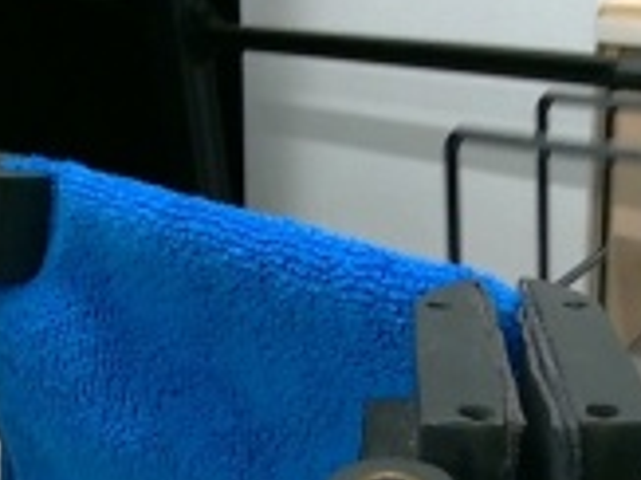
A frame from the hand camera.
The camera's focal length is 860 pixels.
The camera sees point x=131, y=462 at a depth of 7.4 inches.
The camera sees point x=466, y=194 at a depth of 66.2 inches.
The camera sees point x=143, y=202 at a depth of 7.2 inches.
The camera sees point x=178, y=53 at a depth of 64.5 inches.
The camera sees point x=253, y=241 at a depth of 6.4 inches.
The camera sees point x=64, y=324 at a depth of 7.6 inches.
